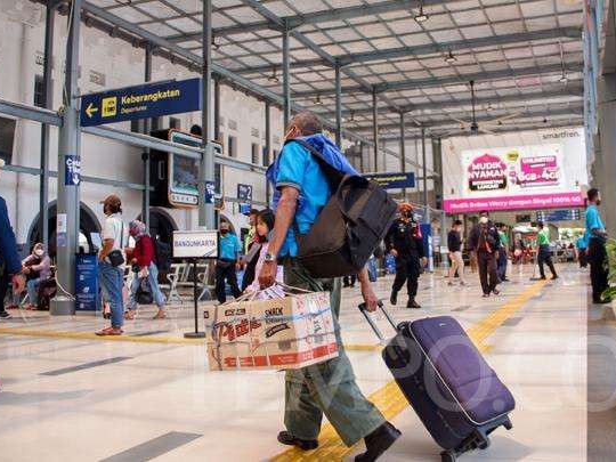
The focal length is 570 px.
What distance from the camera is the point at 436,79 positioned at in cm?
2045

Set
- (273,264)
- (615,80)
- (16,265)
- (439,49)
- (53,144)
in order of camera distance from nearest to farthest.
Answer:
(273,264)
(16,265)
(615,80)
(53,144)
(439,49)

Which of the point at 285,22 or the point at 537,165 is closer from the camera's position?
the point at 285,22

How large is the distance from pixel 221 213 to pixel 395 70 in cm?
782

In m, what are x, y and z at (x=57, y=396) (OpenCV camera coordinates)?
(-1.59, 1.06, 3.72)

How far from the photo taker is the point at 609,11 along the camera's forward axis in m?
5.16

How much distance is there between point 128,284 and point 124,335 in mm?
3094

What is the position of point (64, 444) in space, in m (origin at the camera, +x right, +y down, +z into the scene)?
(-1.13, 0.99, 2.71)

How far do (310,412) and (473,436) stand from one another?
2.25 feet

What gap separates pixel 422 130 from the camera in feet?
91.8

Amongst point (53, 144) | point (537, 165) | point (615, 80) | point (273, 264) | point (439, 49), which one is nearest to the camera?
point (273, 264)

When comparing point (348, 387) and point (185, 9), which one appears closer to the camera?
point (348, 387)

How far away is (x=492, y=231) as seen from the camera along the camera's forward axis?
1066 cm

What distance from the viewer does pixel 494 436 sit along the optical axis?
101 inches

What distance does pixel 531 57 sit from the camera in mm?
18518

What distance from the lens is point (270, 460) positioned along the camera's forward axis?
7.80 feet

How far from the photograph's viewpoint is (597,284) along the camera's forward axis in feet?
25.6

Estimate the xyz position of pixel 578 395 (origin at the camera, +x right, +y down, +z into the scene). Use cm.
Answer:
(157, 95, 320)

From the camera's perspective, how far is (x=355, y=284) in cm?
1780

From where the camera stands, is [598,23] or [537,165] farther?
[537,165]

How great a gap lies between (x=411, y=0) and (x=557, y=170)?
588 inches

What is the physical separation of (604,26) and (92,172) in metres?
12.5

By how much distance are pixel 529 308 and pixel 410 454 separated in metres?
6.06
